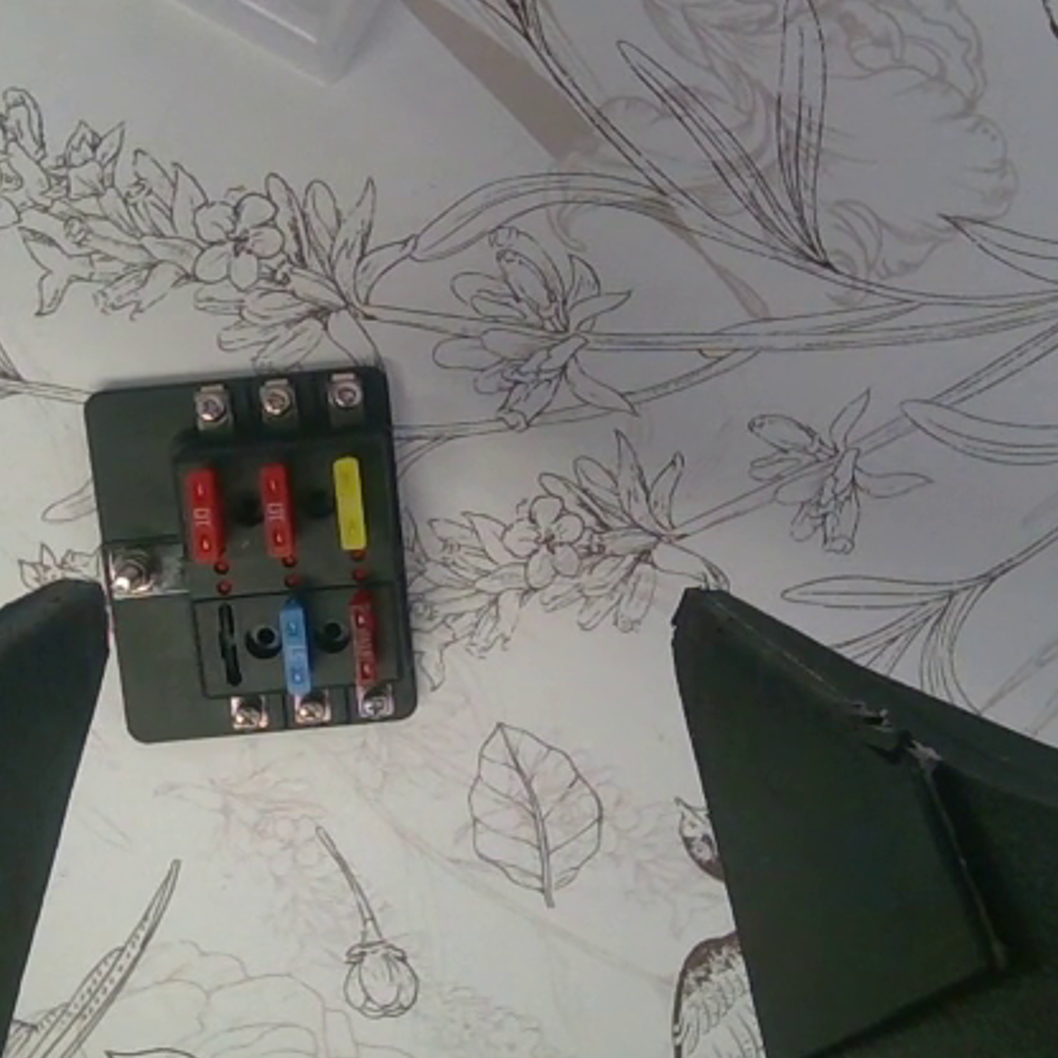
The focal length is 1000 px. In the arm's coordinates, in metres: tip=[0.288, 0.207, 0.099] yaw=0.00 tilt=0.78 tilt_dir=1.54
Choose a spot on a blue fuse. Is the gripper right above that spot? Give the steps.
Blue fuse: at (298, 649)
Spot straight below the gripper: (372, 540)
Offset right in the image ≈ -0.016 m
Offset up in the image ≈ -0.022 m
Image right, in the arm's axes = (cos(yaw), sin(yaw)) = (cos(0.00), sin(0.00)) = (1.000, 0.000)
Image up, in the arm's axes = (-sin(yaw), cos(yaw)) = (0.000, 1.000)
Move = offset right * image right + offset up * image up = -0.016 * (1.000, 0.000) + (-0.022) * (0.000, 1.000) = (-0.016, -0.022) m
Target = tip + move = (0.288, 0.207) + (-0.016, -0.022) = (0.272, 0.185) m
Distance to move = sqrt((-0.016)^2 + (-0.022)^2) = 0.027 m
Lined up (within 0.02 m)? 0.027 >= 0.02, so no
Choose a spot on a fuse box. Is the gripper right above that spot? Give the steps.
Fuse box: at (247, 489)
Spot straight below the gripper: (372, 540)
Offset right in the image ≈ -0.027 m
Offset up in the image ≈ 0.011 m
Image right, in the arm's axes = (cos(yaw), sin(yaw)) = (cos(0.00), sin(0.00)) = (1.000, 0.000)
Image up, in the arm's axes = (-sin(yaw), cos(yaw)) = (0.000, 1.000)
Move = offset right * image right + offset up * image up = -0.027 * (1.000, 0.000) + 0.011 * (0.000, 1.000) = (-0.027, 0.011) m
Target = tip + move = (0.288, 0.207) + (-0.027, 0.011) = (0.261, 0.218) m
Distance to move = sqrt((-0.027)^2 + 0.011^2) = 0.029 m
Lined up (within 0.02 m)? 0.029 >= 0.02, so no
